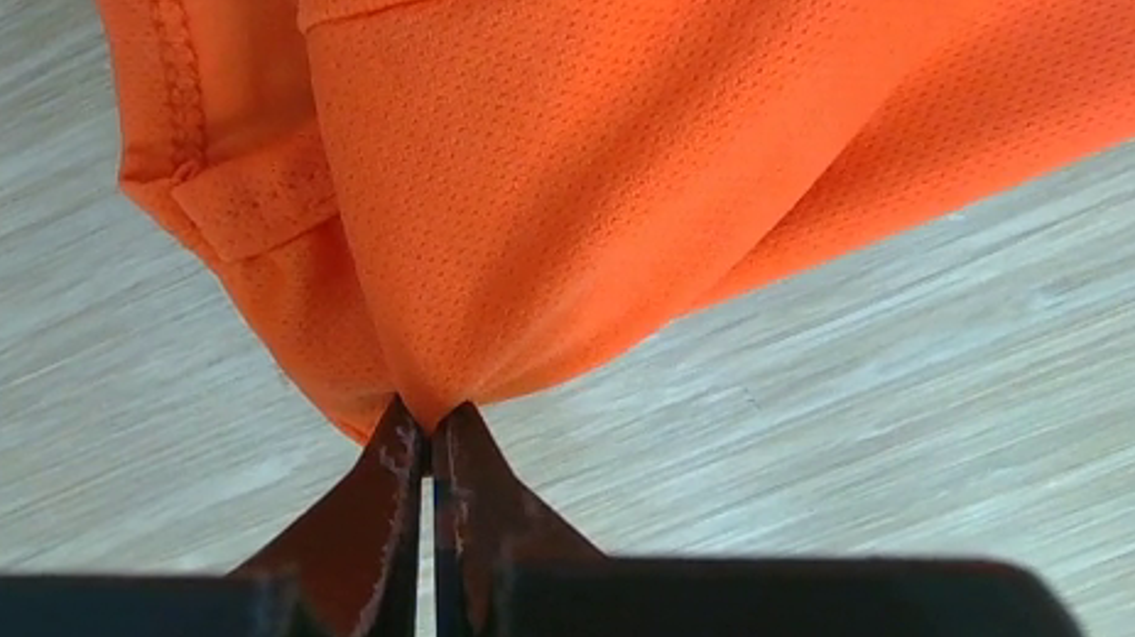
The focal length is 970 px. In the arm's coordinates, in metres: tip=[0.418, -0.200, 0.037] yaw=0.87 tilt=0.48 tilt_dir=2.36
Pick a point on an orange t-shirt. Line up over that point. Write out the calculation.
Orange t-shirt: at (538, 25)
Going straight down, the gripper lands at: (429, 351)
Offset right in the image ≈ 0.012 m
Offset up in the image ≈ 0.060 m
Image right, in the arm's axes = (cos(yaw), sin(yaw)) = (cos(0.87), sin(0.87)) = (0.645, 0.764)
Image up, in the arm's axes = (-sin(yaw), cos(yaw)) = (-0.764, 0.645)
Move = offset right × image right + offset up × image up = 0.012 × (0.645, 0.764) + 0.060 × (-0.764, 0.645) = (-0.038, 0.048) m
Target = tip + move = (0.418, -0.200) + (-0.038, 0.048) = (0.380, -0.152) m
Length of the move = √((-0.038)² + 0.048²) = 0.061 m
Lined up before moving (within 0.02 m)? 0.061 ≥ 0.02, so no
